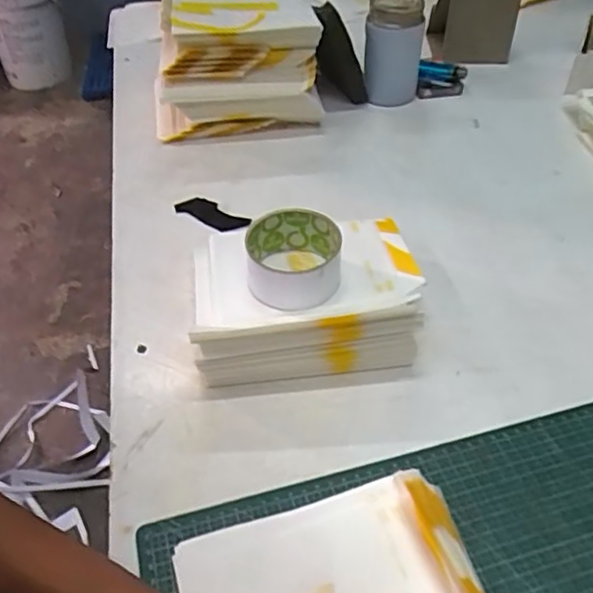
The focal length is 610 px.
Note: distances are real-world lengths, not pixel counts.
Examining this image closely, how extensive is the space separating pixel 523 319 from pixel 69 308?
1.301 meters

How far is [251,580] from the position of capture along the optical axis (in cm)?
39.6

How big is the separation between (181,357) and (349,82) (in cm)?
59.1

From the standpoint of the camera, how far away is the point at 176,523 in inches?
16.72

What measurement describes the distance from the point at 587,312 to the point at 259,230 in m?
0.305

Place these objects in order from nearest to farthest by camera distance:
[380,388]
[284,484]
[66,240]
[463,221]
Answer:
[284,484] → [380,388] → [463,221] → [66,240]

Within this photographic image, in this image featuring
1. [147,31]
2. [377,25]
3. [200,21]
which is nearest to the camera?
[200,21]

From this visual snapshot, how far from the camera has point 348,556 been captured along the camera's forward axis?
40.3 centimetres

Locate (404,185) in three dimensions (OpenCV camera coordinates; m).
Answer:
(0.128, -0.132, 0.733)

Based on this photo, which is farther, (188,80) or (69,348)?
(69,348)

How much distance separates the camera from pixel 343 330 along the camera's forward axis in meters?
0.477

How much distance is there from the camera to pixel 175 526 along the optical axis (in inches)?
16.66

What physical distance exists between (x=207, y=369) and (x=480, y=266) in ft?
0.997

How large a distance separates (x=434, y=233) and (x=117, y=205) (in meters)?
0.362

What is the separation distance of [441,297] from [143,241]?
32.0cm

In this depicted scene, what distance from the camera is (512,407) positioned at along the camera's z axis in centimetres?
49.9

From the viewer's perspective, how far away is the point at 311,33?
30.70 inches

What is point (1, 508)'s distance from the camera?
0.393 meters

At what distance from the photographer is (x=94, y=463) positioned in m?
1.214

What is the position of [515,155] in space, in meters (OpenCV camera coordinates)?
(0.270, -0.176, 0.773)

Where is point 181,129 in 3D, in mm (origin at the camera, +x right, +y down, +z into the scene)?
(-159, -232, 829)

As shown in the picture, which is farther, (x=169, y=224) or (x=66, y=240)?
(x=66, y=240)

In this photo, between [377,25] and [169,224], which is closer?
[169,224]
